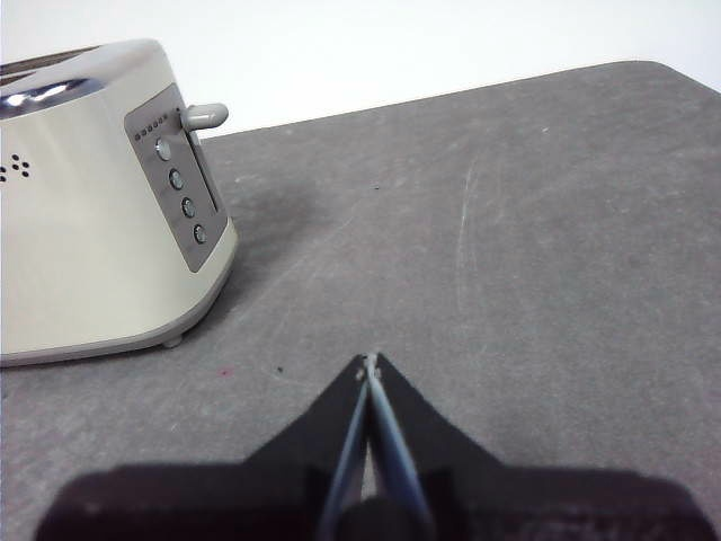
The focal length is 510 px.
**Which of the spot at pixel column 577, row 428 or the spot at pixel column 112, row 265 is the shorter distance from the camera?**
the spot at pixel column 577, row 428

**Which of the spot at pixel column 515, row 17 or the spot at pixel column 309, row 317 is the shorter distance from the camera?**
the spot at pixel column 309, row 317

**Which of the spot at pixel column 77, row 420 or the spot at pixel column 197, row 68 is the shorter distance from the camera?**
the spot at pixel column 77, row 420

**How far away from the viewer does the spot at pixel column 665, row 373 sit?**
roughly 25.9 centimetres

